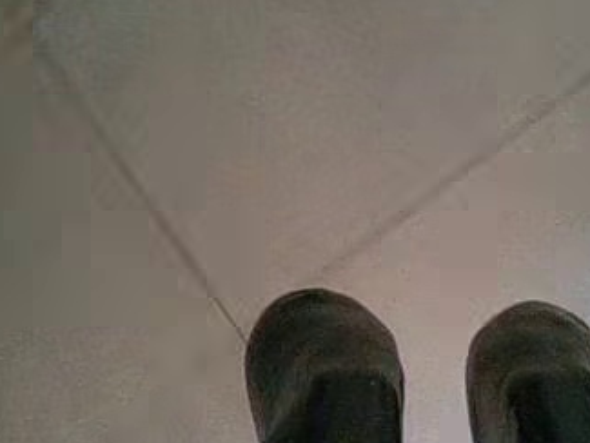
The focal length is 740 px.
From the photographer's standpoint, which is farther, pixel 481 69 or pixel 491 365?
pixel 481 69

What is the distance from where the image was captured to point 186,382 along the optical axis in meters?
0.70

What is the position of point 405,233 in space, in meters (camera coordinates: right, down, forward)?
(0.097, 0.010, 0.640)

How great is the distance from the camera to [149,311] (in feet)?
2.33

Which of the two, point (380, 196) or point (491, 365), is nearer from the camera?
point (491, 365)

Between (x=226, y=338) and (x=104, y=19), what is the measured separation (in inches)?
12.42

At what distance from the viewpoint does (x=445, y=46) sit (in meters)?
0.63

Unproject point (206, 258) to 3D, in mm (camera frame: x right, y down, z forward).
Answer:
(-81, 35, 694)

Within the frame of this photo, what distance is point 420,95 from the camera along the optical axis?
2.097ft

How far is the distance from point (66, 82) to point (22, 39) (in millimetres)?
60

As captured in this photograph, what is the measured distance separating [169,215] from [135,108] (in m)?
0.10

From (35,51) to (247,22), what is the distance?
0.21m

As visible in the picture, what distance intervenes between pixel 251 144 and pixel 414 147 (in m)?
0.15

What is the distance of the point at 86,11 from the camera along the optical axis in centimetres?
72.9

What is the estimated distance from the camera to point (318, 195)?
2.182 feet

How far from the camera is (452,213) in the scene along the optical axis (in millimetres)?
631

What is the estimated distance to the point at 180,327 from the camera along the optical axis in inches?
27.64

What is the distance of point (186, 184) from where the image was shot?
0.70 meters

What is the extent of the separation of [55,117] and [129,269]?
16.1 centimetres

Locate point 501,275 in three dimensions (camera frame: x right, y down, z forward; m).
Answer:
(0.178, 0.045, 0.617)

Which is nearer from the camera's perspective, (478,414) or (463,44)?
(478,414)
